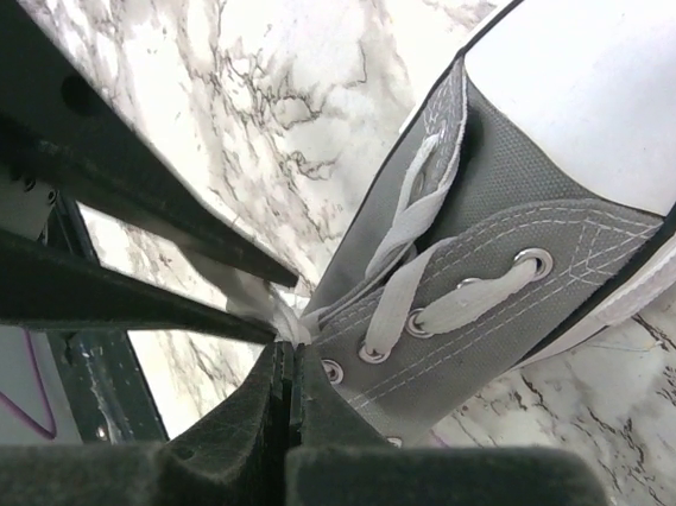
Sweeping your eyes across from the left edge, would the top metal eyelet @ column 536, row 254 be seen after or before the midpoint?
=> after
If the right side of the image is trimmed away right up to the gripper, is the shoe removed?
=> yes
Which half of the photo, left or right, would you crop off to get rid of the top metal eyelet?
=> right
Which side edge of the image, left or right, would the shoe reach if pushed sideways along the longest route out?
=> left
